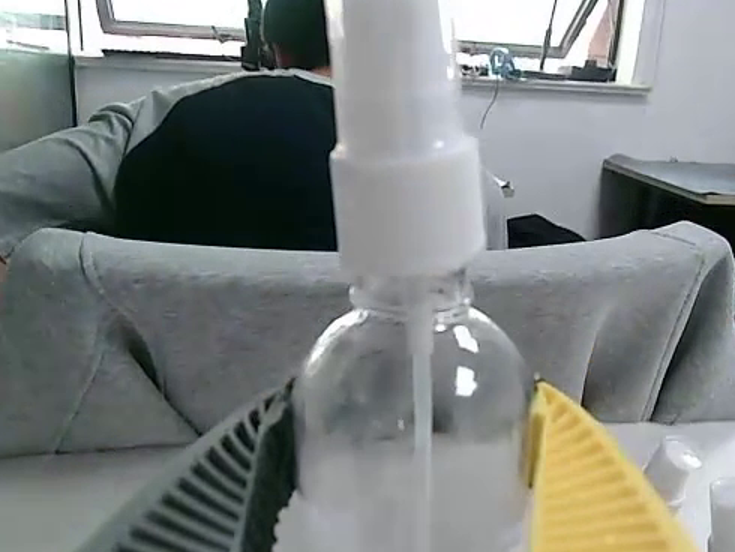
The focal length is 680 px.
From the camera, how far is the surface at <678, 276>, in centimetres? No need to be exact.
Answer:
approximately 46 cm
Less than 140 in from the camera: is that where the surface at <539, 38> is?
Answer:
yes
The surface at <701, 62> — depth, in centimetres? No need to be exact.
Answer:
approximately 203 cm
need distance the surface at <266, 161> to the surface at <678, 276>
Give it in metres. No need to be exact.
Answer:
approximately 0.41 m
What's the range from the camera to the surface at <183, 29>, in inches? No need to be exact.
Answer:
approximately 77 in
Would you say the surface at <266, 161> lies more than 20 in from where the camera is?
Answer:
yes
